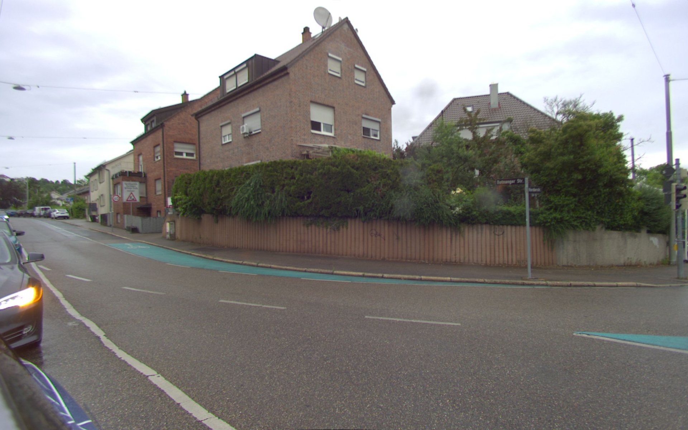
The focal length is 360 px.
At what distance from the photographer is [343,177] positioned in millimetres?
14286

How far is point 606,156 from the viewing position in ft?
43.1

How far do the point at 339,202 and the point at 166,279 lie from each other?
708cm

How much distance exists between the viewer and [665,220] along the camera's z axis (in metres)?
16.0

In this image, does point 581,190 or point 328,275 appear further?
point 581,190

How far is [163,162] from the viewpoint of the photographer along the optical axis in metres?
29.5

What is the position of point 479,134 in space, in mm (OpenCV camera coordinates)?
(9506, -5209, 24099)

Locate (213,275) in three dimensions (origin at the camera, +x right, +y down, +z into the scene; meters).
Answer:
(-3.69, 1.77, 10.59)

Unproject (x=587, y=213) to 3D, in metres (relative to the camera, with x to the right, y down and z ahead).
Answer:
(9.89, -0.01, 14.20)

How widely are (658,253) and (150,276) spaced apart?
21.1m

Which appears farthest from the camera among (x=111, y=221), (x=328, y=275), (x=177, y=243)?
(x=111, y=221)

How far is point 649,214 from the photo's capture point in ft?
51.7

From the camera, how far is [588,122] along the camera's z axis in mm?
12676

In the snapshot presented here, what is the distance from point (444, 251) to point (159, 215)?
26528mm

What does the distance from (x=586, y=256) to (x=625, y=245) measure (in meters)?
2.21

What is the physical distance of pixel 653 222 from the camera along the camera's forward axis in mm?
15827

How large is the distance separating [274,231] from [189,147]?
18.8 metres

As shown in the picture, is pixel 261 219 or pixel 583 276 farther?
pixel 261 219

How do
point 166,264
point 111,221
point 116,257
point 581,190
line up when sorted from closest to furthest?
point 166,264 < point 581,190 < point 116,257 < point 111,221

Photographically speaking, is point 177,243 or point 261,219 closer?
point 261,219

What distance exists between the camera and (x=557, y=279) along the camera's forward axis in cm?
1041

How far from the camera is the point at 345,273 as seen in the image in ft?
36.2

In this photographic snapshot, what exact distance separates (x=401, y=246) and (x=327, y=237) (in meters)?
3.09
